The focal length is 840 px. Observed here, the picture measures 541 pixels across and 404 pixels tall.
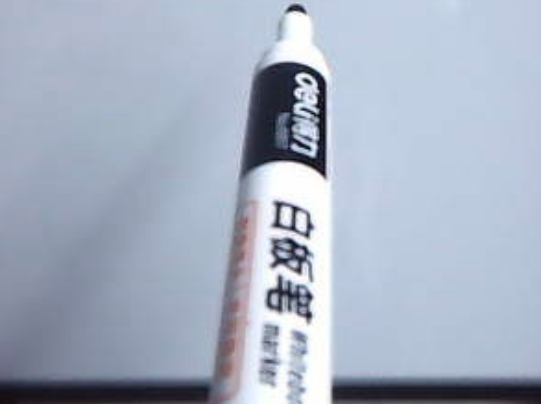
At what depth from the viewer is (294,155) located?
13.3 centimetres

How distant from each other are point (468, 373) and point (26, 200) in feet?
0.809

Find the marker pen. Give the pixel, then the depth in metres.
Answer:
(276, 329), 0.107 metres

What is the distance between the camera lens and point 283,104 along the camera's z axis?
5.64 inches

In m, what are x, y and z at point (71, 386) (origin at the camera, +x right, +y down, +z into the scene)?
(-0.110, 0.102, 0.488)

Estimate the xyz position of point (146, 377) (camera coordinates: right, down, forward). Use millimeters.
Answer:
(-67, 96, 477)

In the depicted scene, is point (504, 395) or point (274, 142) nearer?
point (274, 142)

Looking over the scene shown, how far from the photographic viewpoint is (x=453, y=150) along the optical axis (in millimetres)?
386

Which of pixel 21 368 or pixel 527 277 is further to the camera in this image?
pixel 21 368

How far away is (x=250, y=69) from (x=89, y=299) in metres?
0.160

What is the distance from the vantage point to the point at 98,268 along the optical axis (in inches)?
17.50

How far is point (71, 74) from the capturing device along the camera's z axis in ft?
1.283

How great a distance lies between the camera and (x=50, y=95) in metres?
0.397

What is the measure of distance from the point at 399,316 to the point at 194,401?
0.128 m

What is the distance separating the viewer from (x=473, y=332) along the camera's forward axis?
438mm

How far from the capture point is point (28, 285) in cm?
45.6

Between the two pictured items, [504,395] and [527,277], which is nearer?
[527,277]

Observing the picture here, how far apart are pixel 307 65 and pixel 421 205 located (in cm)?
26.0
